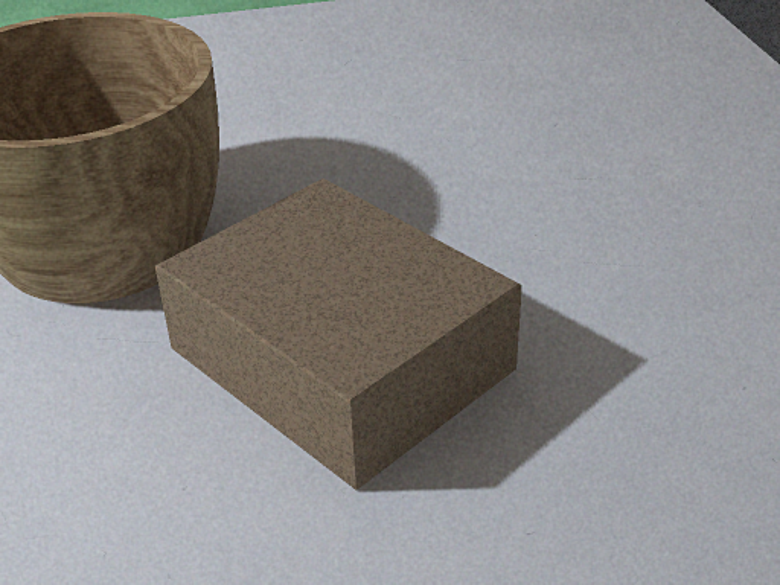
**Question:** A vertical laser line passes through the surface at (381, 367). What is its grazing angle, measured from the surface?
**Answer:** about 88 deg

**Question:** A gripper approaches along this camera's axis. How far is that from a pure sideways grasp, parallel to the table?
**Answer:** about 38 deg

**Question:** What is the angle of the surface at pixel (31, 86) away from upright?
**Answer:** about 4 deg

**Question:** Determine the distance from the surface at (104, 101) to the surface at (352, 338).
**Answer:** about 20.6cm

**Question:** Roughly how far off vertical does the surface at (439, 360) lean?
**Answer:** about 0 deg

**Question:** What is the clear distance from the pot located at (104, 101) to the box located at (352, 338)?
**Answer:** about 2.6cm

